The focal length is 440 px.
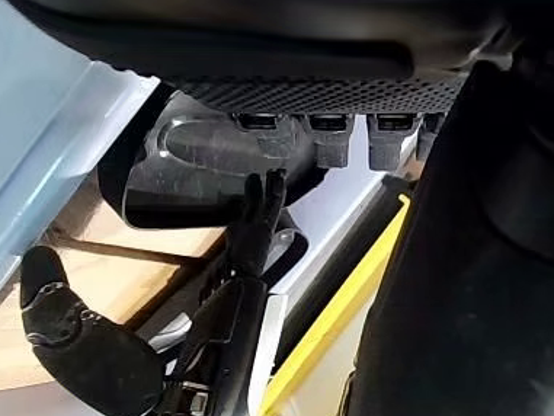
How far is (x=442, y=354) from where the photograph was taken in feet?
0.25

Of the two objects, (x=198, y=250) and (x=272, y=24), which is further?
(x=198, y=250)

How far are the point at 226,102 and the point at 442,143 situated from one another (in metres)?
0.05

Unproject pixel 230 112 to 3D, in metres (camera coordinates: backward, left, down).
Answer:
(-0.107, 0.010, -0.022)

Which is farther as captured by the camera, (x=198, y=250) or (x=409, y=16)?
(x=198, y=250)

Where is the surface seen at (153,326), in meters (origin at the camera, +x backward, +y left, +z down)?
(-0.541, 0.134, 0.133)

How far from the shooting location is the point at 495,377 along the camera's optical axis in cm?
7.2

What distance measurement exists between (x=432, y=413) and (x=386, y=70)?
6.2 cm

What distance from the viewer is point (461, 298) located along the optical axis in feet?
0.23

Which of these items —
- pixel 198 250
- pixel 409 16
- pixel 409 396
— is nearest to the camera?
pixel 409 16

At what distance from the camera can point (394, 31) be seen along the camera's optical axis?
0.199 ft

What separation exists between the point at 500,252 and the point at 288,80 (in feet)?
0.16

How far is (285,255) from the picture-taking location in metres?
0.61

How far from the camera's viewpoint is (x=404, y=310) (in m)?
0.08

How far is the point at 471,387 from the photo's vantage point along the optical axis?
2.92 inches

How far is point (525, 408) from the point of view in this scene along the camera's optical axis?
0.07 metres

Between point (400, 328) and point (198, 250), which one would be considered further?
point (198, 250)

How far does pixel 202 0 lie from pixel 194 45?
0.01 m

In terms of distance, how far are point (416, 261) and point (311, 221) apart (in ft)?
1.76

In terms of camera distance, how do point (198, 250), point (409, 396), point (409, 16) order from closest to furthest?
point (409, 16), point (409, 396), point (198, 250)

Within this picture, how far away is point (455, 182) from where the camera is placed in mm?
67

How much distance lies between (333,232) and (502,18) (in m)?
0.56

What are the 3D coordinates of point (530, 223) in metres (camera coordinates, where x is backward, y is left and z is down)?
(-0.060, -0.038, 0.002)
